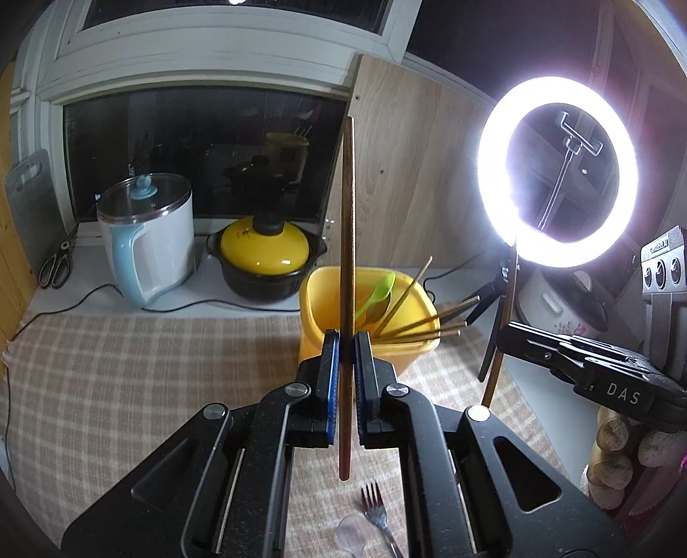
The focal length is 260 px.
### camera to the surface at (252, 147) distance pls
Approximately 45.9 cm.

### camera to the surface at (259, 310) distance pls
Approximately 39.9 cm.

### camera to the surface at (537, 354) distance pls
Approximately 12.3 cm.

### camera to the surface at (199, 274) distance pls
Approximately 42.0 cm.

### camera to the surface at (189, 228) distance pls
Approximately 37.0 cm.

